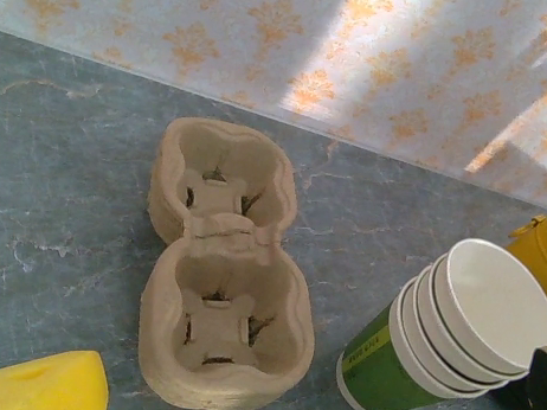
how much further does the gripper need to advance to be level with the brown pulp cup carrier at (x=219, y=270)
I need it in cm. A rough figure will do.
around 20 centimeters
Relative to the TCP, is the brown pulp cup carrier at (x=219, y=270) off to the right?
no
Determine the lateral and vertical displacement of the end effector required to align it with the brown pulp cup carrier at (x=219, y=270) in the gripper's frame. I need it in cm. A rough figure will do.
left 7 centimeters; down 11 centimeters
